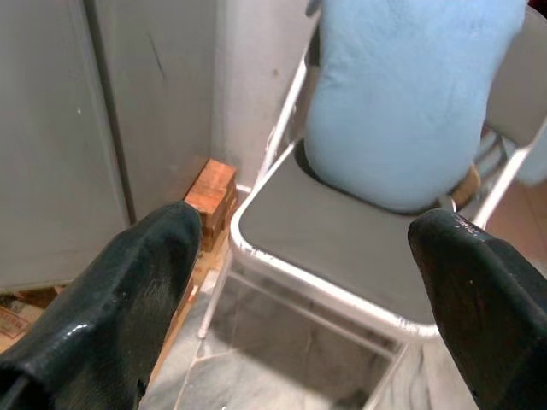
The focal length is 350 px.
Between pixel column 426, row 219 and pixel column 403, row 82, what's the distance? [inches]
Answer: 20.7
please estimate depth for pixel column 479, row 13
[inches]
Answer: 19.8
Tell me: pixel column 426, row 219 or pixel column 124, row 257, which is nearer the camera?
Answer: pixel column 124, row 257
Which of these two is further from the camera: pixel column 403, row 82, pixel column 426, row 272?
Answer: pixel column 403, row 82
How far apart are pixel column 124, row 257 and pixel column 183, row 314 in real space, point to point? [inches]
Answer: 33.7
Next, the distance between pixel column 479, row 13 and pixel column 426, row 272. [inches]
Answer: 22.2
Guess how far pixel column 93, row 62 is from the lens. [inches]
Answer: 16.1
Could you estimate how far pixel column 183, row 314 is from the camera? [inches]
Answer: 33.7
